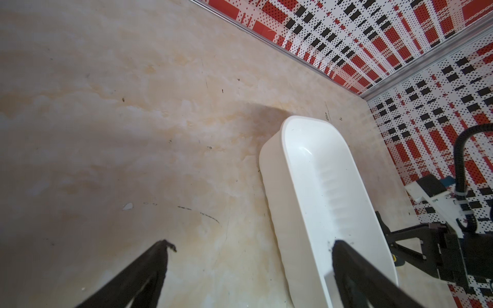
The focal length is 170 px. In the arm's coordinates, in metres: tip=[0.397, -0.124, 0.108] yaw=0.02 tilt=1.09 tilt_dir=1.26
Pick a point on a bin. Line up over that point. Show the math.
Bin: pixel (277, 186)
Going straight down, the gripper lands at: (189, 256)
Gap right in the picture ≈ 0.089 m
Gap up in the picture ≈ 0.072 m
Picture right, in the arm's axes = (cos(yaw), sin(yaw)) = (cos(0.02), sin(0.02)) = (1.000, 0.020)
Picture up, in the arm's axes = (-sin(yaw), cos(yaw)) = (-0.020, 1.000)
Move = gap right * picture right + gap up * picture up = 0.089 * (1.000, 0.020) + 0.072 * (-0.020, 1.000) = (0.088, 0.074) m
Goal = tip + move = (0.397, -0.124) + (0.088, 0.074) = (0.485, -0.050) m
Distance to move = sqrt(0.088^2 + 0.074^2) = 0.115 m
Lined up before moving (within 0.02 m)? 0.115 >= 0.02, so no
